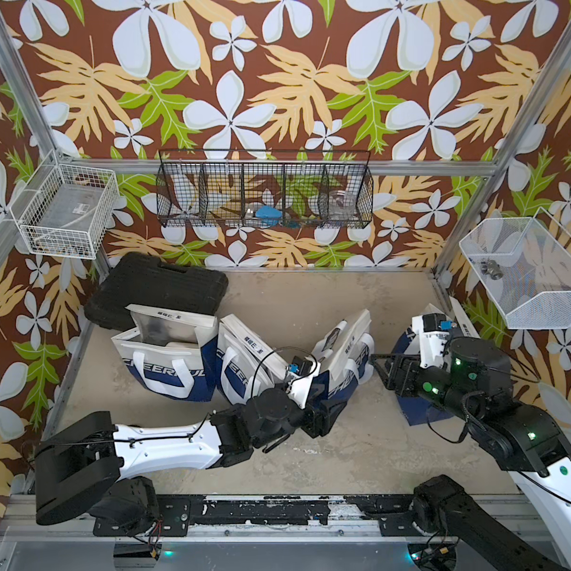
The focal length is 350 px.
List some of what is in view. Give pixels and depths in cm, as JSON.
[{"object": "black plastic tool case", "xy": [137, 280], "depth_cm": 112.2}, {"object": "black base rail", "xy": [356, 515], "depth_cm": 77.3}, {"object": "white mesh basket", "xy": [535, 275], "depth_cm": 83.5}, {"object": "white wire basket", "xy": [64, 210], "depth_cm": 86.4}, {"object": "blue object in basket", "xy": [268, 214], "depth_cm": 96.1}, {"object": "black wire basket", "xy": [223, 189], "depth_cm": 99.6}]
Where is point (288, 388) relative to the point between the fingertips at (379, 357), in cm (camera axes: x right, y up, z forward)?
-18.1, -5.5, -2.5
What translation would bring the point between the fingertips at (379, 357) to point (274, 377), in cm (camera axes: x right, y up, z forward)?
-20.5, -3.8, -0.8
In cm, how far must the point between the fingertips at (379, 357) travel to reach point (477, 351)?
21.3
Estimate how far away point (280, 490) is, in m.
0.79
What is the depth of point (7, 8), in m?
0.70
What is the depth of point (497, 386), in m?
0.47
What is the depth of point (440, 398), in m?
0.55
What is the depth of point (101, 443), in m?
0.48
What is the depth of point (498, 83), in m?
0.81
